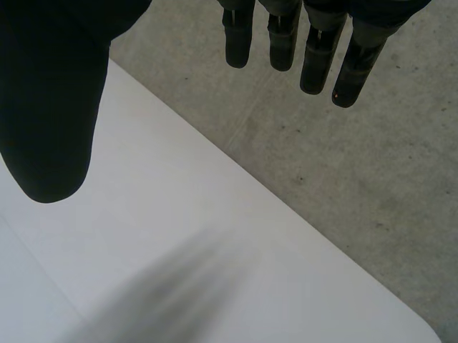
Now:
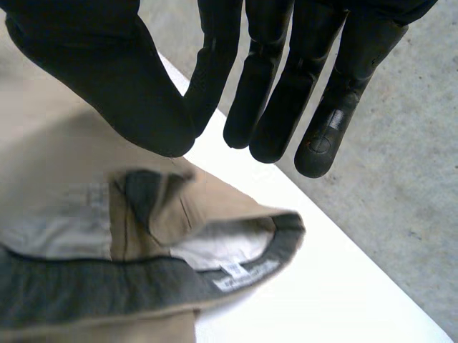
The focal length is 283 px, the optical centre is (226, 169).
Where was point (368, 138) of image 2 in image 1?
[327, 137]
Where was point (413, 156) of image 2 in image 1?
[370, 150]
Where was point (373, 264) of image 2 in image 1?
[345, 258]
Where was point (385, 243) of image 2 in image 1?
[356, 236]
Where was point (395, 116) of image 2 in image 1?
[347, 114]
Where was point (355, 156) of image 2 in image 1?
[317, 155]
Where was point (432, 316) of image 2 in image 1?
[409, 304]
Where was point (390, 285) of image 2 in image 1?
[363, 277]
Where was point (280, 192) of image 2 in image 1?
[247, 197]
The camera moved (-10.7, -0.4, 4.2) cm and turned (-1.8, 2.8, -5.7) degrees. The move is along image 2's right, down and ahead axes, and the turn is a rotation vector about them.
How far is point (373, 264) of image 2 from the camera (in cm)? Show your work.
Match in image 1: (345, 258)
Lens distortion: small
Corrected for the turn = (345, 258) rotated by (1.8, -2.8, 5.7) degrees = (319, 257)
Disparity in x = 319 − 373 = -54 px
Pixels from centre = 319 − 226 = 93 px
Depth = (focal length × move right − pixels from centre × move ahead) ÷ disparity = (283 × (-10.7) − 93 × 4.2) ÷ (-54) = (-3028.1 − 390.6) ÷ (-54) = -3418.7 ÷ (-54) = 63.3 cm
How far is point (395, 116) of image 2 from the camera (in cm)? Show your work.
Match in image 1: (347, 114)
Lens distortion: small
Corrected for the turn = (347, 114) rotated by (1.8, -2.8, 5.7) degrees = (337, 117)
Disparity in x = 337 − 395 = -58 px
Pixels from centre = 337 − 226 = 111 px
Depth = (focal length × move right − pixels from centre × move ahead) ÷ disparity = (283 × (-10.7) − 111 × 4.2) ÷ (-58) = (-3028.1 − 466.2) ÷ (-58) = -3494.3 ÷ (-58) = 60.2 cm
